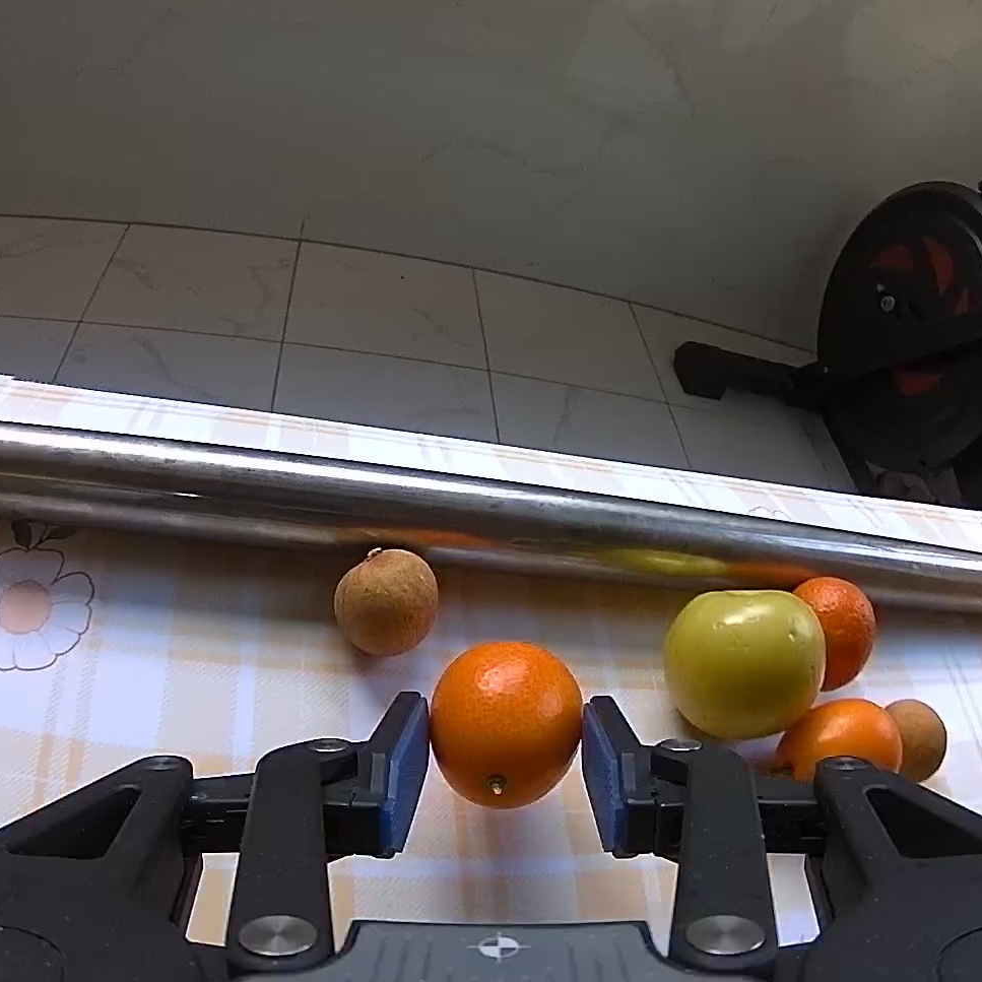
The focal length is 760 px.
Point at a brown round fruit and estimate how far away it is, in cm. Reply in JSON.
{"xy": [387, 602], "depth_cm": 19.0}
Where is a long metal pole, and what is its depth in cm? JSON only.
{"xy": [311, 495], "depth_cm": 20.3}
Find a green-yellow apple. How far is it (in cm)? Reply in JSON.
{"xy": [743, 663], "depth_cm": 19.6}
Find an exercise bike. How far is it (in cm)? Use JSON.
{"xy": [953, 352], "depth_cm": 92.0}
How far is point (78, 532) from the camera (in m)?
0.20
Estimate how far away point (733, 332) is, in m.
1.39
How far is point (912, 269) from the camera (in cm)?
99.2
